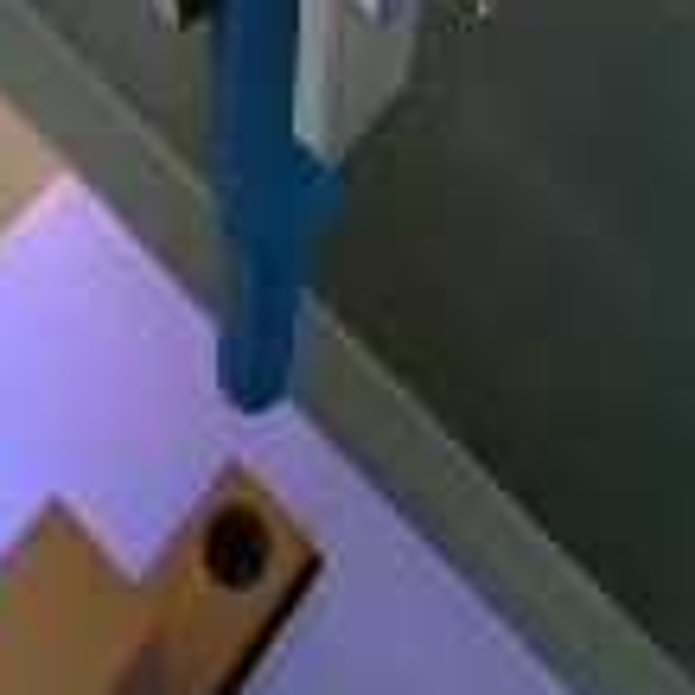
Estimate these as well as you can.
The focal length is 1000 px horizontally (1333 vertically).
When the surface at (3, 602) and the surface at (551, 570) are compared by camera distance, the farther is the surface at (551, 570).
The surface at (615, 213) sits 12 inches from the camera.
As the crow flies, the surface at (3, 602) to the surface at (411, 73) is 8 inches.
